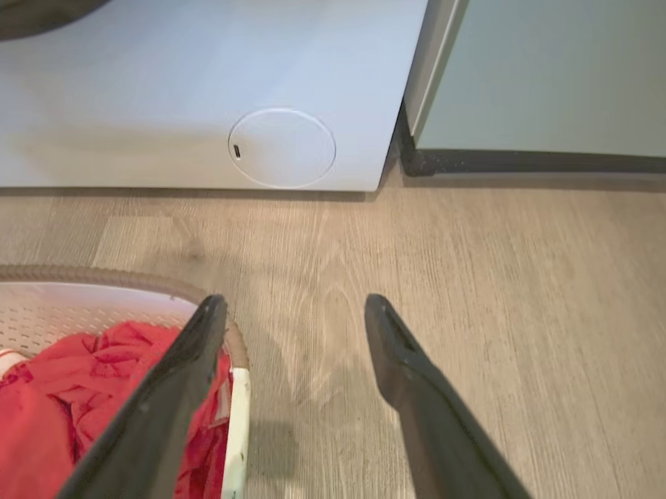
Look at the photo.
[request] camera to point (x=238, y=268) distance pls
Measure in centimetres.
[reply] 39.0 centimetres.
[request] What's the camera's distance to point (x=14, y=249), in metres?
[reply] 0.379 metres.
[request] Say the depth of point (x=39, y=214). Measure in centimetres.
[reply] 40.5 centimetres.
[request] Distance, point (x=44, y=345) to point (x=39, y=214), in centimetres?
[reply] 21.8 centimetres.
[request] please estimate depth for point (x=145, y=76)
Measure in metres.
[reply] 0.262 metres.
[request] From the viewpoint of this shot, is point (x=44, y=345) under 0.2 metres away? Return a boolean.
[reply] False
